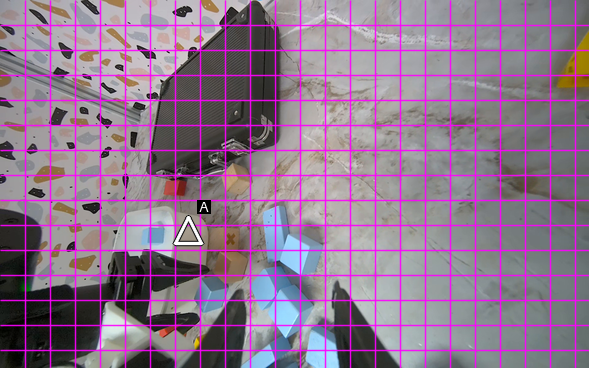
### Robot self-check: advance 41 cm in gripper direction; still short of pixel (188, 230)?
No.

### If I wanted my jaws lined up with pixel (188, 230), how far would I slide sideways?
It's 16.0 cm to the left.

